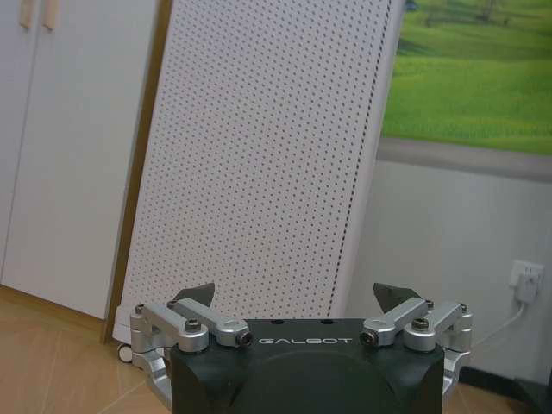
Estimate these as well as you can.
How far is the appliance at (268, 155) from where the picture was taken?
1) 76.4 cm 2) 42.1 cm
1
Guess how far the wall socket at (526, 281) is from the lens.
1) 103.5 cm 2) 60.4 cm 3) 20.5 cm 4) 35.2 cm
1
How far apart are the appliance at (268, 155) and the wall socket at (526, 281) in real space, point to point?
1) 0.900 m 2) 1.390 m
1
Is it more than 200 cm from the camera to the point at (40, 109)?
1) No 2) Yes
1
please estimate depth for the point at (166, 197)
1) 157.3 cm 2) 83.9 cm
2
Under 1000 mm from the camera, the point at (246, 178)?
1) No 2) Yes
2
